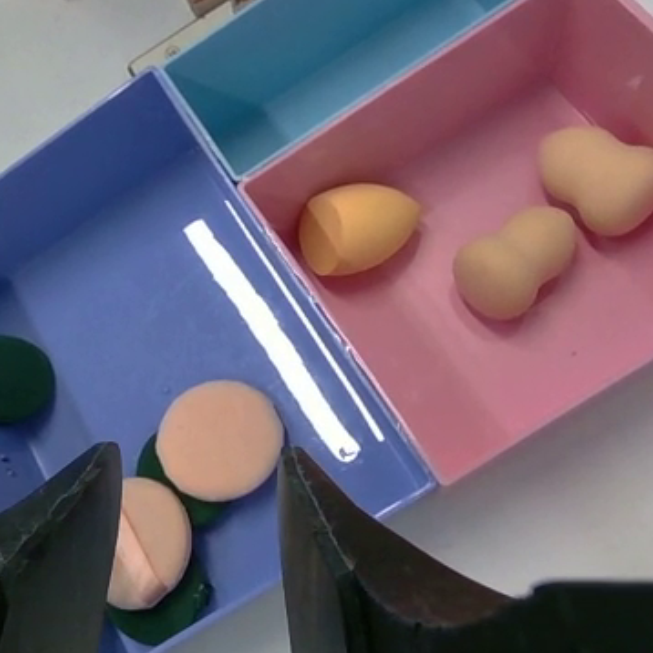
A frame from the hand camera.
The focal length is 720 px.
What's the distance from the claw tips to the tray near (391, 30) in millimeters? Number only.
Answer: 314
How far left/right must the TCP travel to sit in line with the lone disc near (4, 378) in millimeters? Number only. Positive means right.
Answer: -106
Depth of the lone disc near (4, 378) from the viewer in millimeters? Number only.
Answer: 360
